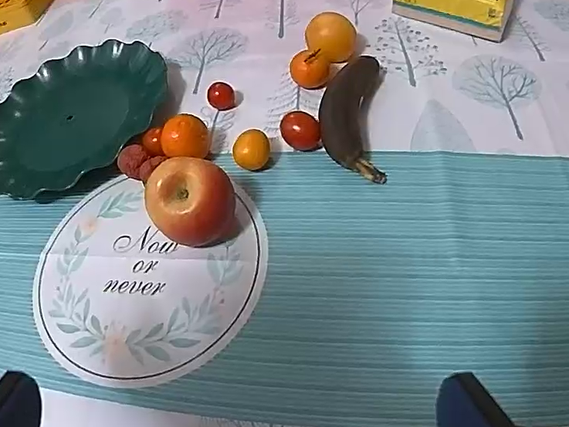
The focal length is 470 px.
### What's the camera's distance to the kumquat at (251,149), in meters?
0.388

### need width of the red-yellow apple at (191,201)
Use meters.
0.069

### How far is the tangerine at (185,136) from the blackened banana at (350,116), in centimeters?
14.1

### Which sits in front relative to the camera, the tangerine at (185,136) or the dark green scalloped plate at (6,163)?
tangerine

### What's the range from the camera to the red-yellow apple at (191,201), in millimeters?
339

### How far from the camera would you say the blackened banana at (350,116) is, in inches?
15.1

